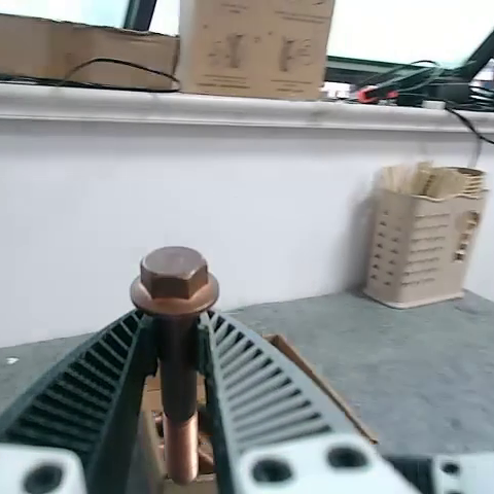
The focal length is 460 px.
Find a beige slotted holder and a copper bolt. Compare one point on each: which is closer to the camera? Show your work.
Beige slotted holder: pixel (421, 238), depth ≈ 71.2 cm
Copper bolt: pixel (177, 359), depth ≈ 13.3 cm
Comparison: 13.3 < 71.2
Closer to the camera: copper bolt
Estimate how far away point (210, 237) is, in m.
0.614
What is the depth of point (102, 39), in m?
0.485
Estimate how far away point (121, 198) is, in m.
0.545
